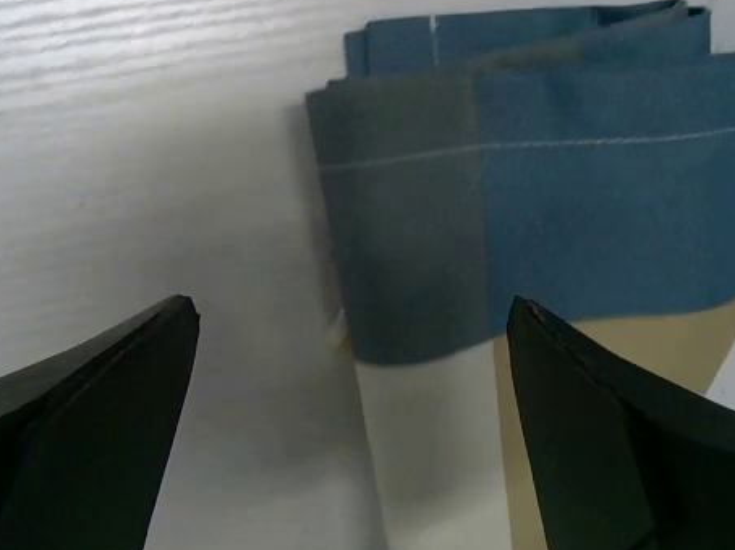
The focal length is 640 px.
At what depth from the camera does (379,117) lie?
17.0 centimetres

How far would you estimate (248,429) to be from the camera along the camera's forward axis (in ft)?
0.727

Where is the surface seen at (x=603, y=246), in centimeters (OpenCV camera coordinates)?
(7.2, -0.9, 19.3)

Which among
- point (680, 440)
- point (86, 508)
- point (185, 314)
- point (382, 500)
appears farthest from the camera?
point (382, 500)

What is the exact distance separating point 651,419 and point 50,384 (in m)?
0.083

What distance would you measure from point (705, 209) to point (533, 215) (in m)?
0.056

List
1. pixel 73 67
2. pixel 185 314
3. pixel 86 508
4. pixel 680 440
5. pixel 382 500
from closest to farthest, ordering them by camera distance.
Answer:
pixel 680 440 → pixel 86 508 → pixel 185 314 → pixel 73 67 → pixel 382 500

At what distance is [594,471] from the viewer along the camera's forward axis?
9.4 centimetres

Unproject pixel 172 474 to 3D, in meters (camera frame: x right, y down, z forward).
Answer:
(-0.066, 0.067, 0.218)

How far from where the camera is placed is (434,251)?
7.14 inches

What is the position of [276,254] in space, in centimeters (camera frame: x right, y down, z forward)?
(-3.0, -0.7, 20.8)

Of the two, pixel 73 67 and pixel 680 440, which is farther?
pixel 73 67

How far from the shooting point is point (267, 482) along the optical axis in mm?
229

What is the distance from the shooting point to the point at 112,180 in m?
0.188

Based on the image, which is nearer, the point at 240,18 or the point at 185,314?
the point at 185,314

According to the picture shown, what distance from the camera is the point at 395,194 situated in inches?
6.91

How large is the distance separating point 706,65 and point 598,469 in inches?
5.45

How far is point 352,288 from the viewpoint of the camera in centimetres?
18.2

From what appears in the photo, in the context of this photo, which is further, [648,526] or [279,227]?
[279,227]

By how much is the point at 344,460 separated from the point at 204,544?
0.057 metres

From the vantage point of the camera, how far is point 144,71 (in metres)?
0.182

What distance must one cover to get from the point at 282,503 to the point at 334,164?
5.12 inches
